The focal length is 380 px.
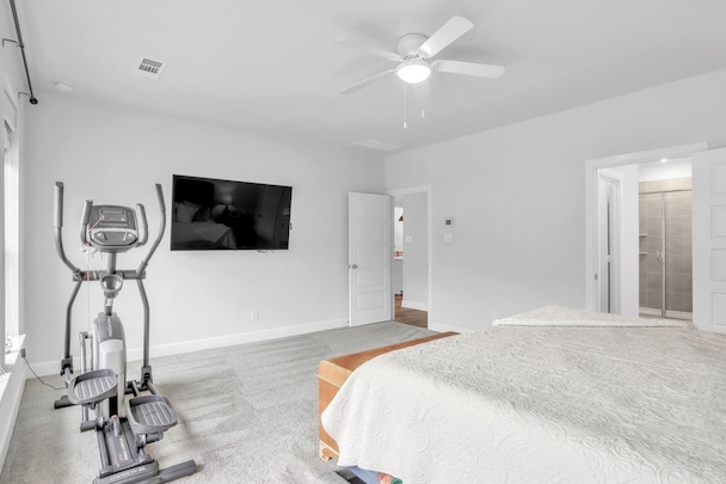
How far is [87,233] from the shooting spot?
236 centimetres

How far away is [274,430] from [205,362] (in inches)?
66.8

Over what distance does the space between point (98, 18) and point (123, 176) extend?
6.16ft

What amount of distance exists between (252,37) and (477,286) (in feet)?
12.1

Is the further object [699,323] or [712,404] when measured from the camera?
[699,323]

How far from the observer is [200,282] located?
433 cm

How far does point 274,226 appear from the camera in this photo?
480 centimetres

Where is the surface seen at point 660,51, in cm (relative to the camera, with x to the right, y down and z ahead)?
(214, -136, 277)

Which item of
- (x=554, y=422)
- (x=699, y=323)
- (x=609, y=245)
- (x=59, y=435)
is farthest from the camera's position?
(x=609, y=245)

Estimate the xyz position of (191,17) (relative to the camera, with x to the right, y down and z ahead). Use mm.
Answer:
(-1047, -1372, 2314)

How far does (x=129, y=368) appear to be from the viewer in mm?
3720

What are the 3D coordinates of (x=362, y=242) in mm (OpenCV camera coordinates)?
(-9, -1, 5684)

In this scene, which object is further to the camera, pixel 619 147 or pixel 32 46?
pixel 619 147

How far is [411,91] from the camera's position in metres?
3.49

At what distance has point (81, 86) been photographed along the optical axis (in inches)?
132

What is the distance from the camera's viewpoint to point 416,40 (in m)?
2.46

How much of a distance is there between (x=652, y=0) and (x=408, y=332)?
13.7 feet

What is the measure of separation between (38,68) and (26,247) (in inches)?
61.2

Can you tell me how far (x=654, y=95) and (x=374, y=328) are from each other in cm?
409

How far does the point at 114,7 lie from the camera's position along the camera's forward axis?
7.27 feet

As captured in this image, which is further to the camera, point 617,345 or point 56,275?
point 56,275

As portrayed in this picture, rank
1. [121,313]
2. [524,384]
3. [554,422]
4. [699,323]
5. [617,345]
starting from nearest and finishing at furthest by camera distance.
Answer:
[554,422]
[524,384]
[617,345]
[699,323]
[121,313]

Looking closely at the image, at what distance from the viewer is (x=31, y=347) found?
136 inches
